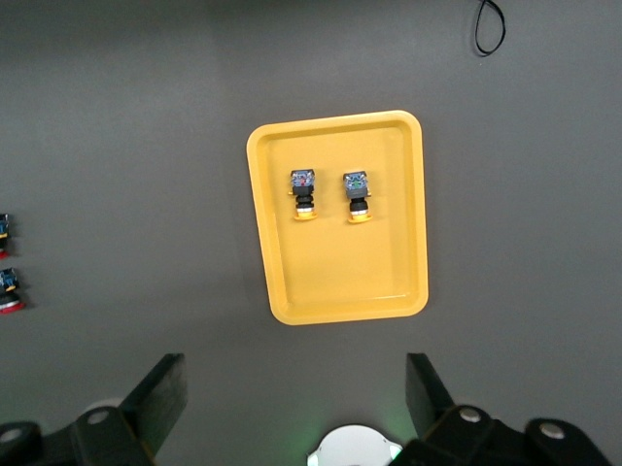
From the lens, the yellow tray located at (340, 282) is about 65.3 cm away.
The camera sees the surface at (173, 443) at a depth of 76.2 cm.
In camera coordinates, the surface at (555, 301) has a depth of 64.2 cm.
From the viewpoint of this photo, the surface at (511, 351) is 67.1 cm away.
